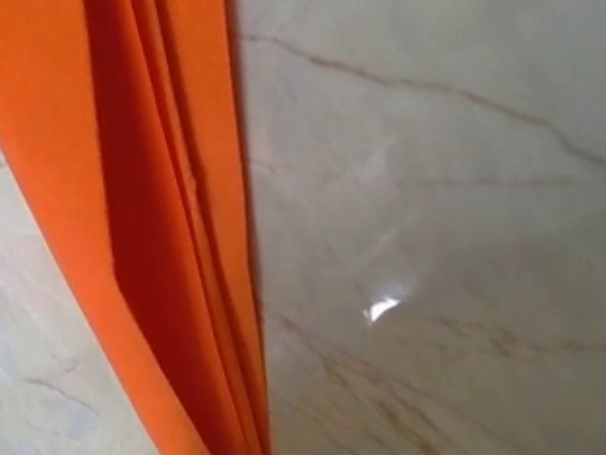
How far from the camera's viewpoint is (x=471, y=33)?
5.5 centimetres

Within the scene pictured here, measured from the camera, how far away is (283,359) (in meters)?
0.076

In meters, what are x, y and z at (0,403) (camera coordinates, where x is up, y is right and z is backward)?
(-0.030, -0.051, -0.122)

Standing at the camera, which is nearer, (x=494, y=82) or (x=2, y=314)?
(x=494, y=82)

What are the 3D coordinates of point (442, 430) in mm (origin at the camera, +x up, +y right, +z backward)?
(-18, 12, -67)

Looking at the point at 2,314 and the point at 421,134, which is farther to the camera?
the point at 2,314

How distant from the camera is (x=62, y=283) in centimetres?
9.7

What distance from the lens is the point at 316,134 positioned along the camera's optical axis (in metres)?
0.065

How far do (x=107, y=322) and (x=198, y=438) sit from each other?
18mm

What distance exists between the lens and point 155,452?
0.314 ft

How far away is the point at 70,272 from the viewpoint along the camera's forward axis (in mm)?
91

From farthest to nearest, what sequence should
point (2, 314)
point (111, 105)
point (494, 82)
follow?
point (2, 314), point (111, 105), point (494, 82)

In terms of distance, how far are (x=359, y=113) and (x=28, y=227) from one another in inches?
2.20

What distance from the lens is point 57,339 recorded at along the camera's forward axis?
10.3 cm

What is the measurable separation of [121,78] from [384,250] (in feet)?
0.101

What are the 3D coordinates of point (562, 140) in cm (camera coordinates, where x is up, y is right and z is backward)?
(0.6, 1.7, -5.3)

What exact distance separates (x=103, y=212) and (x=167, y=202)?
0.41 inches

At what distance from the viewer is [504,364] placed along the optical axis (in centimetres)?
6.1

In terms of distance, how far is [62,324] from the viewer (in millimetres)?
101

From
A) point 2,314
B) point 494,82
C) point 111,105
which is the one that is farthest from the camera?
point 2,314

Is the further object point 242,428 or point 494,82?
point 242,428

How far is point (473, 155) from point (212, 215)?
2.7 cm
